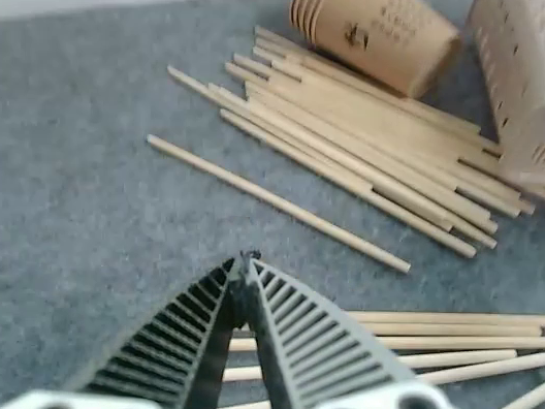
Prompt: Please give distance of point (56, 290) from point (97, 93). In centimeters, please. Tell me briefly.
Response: 17.3 cm

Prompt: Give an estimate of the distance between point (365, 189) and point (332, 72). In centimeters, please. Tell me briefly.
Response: They're about 11.8 cm apart.

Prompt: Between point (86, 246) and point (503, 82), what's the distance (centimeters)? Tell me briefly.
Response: It comes to 27.7 cm.

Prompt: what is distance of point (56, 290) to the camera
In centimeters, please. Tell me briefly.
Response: Looks like 26.4 cm.

